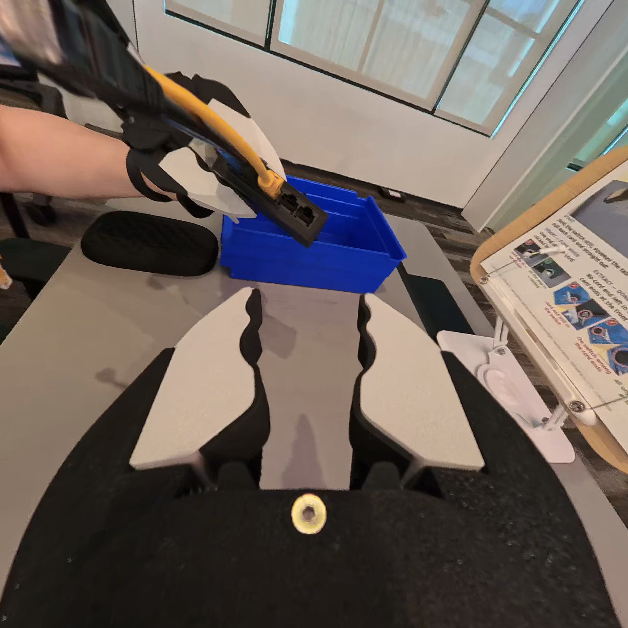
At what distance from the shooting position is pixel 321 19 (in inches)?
84.77

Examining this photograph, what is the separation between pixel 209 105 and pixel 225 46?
2701mm

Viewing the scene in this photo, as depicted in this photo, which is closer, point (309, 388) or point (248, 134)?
point (248, 134)

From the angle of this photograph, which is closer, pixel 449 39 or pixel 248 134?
pixel 248 134

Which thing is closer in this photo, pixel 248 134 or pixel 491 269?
pixel 248 134

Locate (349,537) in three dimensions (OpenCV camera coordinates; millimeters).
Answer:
(6, 36, 45)

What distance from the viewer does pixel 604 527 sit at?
0.365m

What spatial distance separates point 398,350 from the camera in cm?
9.1

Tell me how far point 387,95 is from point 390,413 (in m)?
3.204

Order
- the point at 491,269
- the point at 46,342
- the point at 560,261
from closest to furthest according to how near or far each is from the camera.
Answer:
the point at 46,342 < the point at 560,261 < the point at 491,269

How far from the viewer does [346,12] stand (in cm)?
214.9

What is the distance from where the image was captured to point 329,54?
2299mm

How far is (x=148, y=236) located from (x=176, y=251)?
0.051 m

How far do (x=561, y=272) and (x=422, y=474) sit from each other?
0.419m

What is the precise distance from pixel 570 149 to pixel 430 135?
128.2cm

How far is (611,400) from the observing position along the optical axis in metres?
0.281

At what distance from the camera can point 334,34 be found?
2219 mm

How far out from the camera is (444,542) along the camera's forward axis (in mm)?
45

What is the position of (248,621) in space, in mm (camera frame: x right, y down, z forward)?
(-9, 41, 37)

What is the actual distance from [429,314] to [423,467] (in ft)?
1.778

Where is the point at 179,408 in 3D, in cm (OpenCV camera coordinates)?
(-3.4, 2.4, 7.0)

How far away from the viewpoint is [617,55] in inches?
84.84

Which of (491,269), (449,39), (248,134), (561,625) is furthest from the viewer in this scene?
(449,39)
